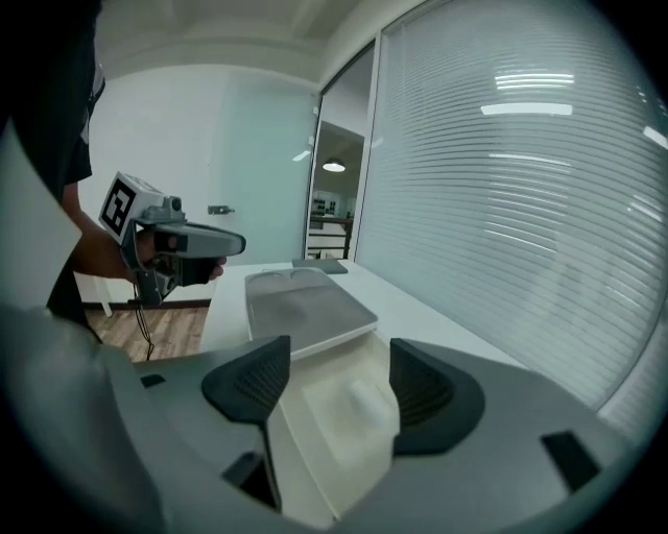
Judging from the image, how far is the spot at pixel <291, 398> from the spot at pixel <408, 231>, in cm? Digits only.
57.7
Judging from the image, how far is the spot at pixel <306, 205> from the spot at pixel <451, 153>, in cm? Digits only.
132.8
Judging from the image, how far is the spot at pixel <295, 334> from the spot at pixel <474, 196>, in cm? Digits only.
52.9
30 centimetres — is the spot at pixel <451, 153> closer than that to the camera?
nope
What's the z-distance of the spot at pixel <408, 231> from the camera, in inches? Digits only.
21.4
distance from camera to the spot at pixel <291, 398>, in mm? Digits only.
170
